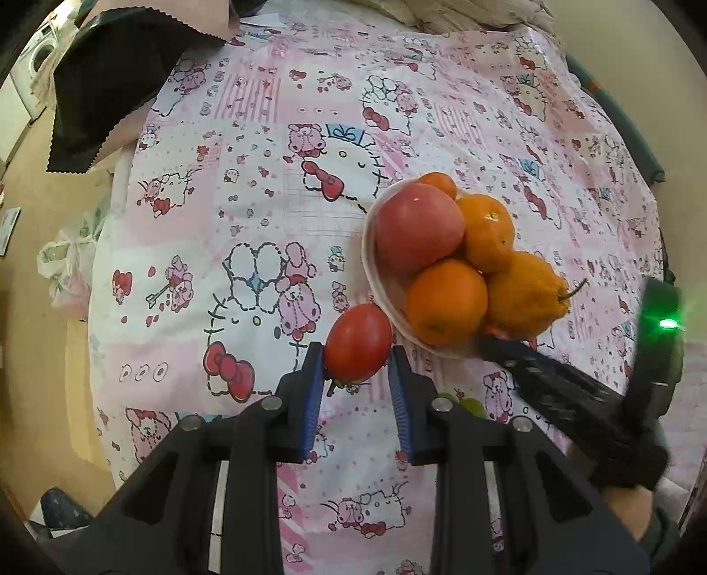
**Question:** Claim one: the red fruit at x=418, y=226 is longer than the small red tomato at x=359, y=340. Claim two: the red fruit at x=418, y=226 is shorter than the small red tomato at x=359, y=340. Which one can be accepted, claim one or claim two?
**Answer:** claim one

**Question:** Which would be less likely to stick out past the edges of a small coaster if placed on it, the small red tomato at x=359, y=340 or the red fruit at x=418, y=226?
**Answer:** the small red tomato

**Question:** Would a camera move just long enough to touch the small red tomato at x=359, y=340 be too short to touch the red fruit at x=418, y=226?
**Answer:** yes

